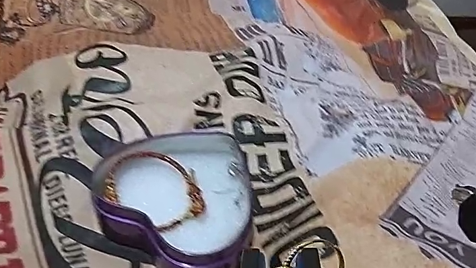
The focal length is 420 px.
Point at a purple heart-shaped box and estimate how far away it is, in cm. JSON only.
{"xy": [213, 157], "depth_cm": 27.2}
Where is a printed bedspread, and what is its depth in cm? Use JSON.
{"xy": [358, 108], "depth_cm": 34.6}
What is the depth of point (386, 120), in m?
0.35
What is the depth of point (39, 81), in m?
0.36
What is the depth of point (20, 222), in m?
0.22
